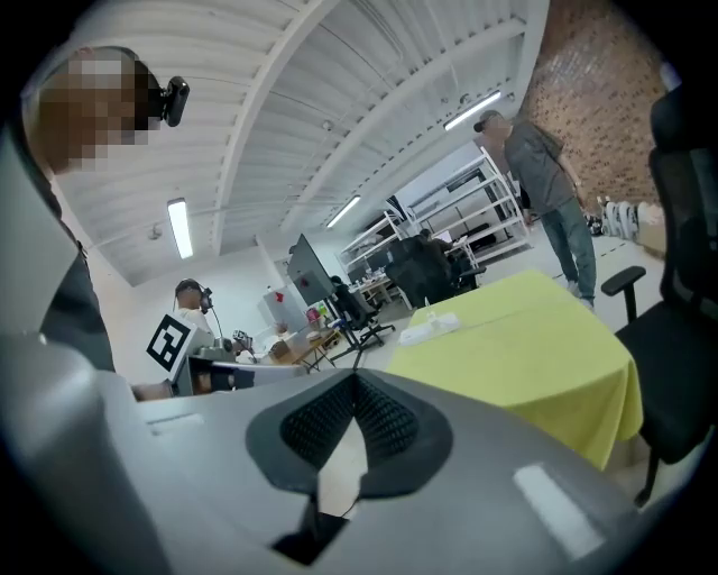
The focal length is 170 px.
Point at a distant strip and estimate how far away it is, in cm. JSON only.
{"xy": [432, 326], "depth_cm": 53.0}
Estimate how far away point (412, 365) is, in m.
0.47
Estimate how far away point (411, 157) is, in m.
3.19
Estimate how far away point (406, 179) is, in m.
3.57
